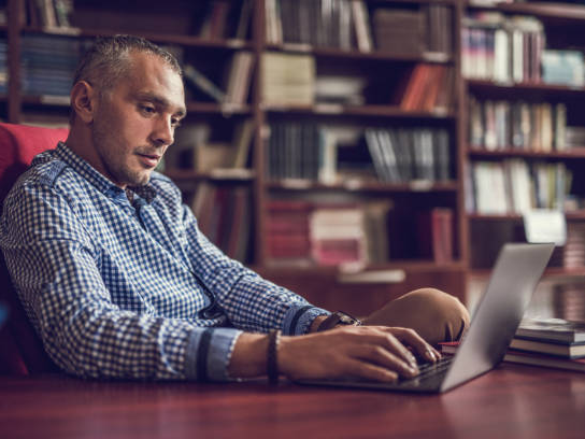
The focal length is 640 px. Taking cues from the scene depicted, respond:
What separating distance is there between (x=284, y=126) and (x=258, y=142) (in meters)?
0.15

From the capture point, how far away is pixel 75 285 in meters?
0.95

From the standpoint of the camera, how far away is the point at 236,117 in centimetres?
309

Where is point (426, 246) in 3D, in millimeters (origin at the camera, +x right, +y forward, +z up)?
(671, 3205, -137)

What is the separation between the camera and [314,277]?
2904 millimetres

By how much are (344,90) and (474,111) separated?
0.68 metres

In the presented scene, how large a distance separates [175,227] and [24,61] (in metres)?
1.54

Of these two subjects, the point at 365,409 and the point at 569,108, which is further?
the point at 569,108

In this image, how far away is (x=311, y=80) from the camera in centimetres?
301

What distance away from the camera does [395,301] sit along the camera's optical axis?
4.03 ft

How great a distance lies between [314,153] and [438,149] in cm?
66

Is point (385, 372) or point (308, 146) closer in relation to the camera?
point (385, 372)

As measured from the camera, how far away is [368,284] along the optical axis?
2.98 metres

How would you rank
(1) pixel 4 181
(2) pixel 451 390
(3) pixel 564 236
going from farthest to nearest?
(3) pixel 564 236, (1) pixel 4 181, (2) pixel 451 390

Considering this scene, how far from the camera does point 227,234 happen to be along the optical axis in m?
2.89

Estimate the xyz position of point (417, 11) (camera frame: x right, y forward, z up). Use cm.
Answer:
(64, 326, 106)

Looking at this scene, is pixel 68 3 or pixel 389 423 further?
pixel 68 3

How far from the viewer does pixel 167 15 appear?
305 centimetres

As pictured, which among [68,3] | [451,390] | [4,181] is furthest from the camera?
[68,3]

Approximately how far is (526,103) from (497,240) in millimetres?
766

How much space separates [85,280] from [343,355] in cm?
42

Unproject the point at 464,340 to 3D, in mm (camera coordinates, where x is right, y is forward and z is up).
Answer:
(198, 741, -140)

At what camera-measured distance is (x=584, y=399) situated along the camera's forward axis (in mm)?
724
